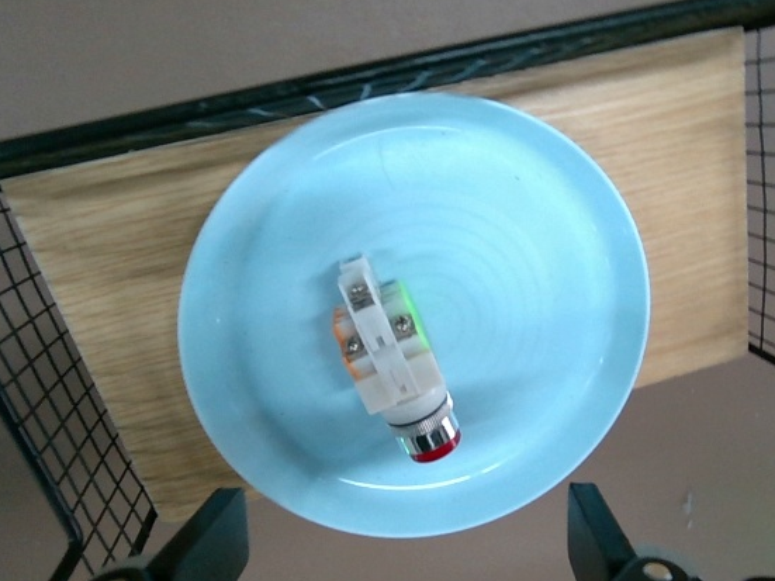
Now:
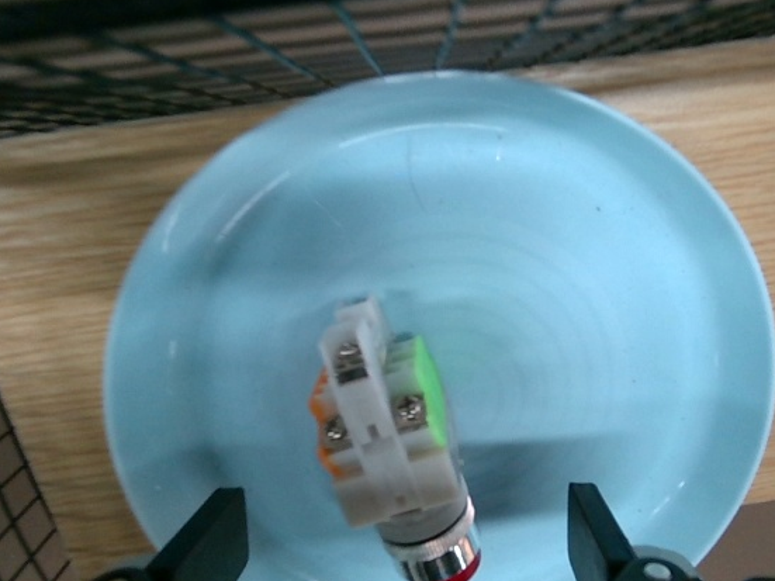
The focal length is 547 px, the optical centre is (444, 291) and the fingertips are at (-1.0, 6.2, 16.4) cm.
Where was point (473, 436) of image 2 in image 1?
[445, 352]
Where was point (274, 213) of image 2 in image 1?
[287, 202]
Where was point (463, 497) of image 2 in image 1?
[444, 388]
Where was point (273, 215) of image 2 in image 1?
[286, 204]
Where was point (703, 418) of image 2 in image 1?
[606, 321]
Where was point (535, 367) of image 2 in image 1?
[484, 296]
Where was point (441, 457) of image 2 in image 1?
[428, 355]
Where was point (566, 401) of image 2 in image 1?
[509, 319]
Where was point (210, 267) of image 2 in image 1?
[244, 245]
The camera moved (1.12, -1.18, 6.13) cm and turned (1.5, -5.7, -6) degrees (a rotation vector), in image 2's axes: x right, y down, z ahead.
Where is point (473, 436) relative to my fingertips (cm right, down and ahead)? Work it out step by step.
Match in image 1: (445, 352)
Lens distortion: small
With the camera's turn undone = (445, 352) rotated by (-1.5, 5.7, 6) degrees = (492, 369)
Shift in y = 369 - 436 = -67 px
Pixels from centre = 369 - 291 = 78 px
Depth = (focal length · move down - pixels from centre · move ahead) / shift = (547 · (-1.18) - 78 · 6.13) / (-67) = (-645.46 - 478.14) / (-67) = -1123.6 / (-67) = 16.8 cm
Right of the camera = (x - centre x) · depth / focal length = (473 - 444) · 16.8 / 547 = 0.9 cm
Down from the camera = (y - centre y) · depth / focal length = (436 - 291) · 16.8 / 547 = 4.5 cm
Offset = (right, down, depth) - fingertips = (0.9, 4.5, 16.8) - (-1.0, 6.2, 16.4) = (1.9, -1.7, 0.4) cm
Between the fingers? maybe
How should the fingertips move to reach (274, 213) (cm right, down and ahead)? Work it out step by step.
Match in image 1: (287, 202)
Lens distortion: small
With the camera's turn undone = (287, 202) rotated by (-1.5, 5.7, 6) degrees = (354, 206)
Shift in x = 354 - 274 = 80 px
Pixels from centre = 354 - 444 = -90 px
Depth = (focal length · move right - pixels from centre · move ahead) / shift = (547 · 1.12 - (-90) · 6.13) / 80 = (612.64 - (-551.7)) / 80 = 1164.34 / 80 = 14.6 cm
Right of the camera = (x - centre x) · depth / focal length = (274 - 444) · 14.6 / 547 = -4.5 cm
Down from the camera = (y - centre y) · depth / focal length = (213 - 291) · 14.6 / 547 = -2.1 cm
Offset = (right, down, depth) - fingertips = (-4.5, -2.1, 14.6) - (-1.0, 6.2, 16.4) = (-3.5, -8.3, -1.8) cm
Between the fingers? no
